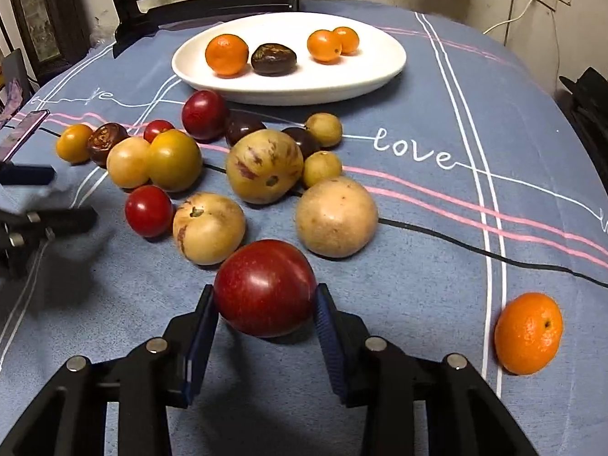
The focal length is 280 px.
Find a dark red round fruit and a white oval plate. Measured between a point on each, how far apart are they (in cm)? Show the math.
Dark red round fruit: pixel (266, 285), depth: about 10.0 cm
White oval plate: pixel (380, 64), depth: about 24.8 cm
Difference across the image: about 22.5 cm
Depth difference = 24.8 - 10.0 = 14.8 cm
Distance = sqrt(difference across the image^2 + depth difference^2) = sqrt(22.5^2 + 14.8^2) = 26.9 cm
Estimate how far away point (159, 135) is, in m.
0.173
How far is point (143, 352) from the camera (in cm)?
7.1
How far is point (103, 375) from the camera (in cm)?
6.4
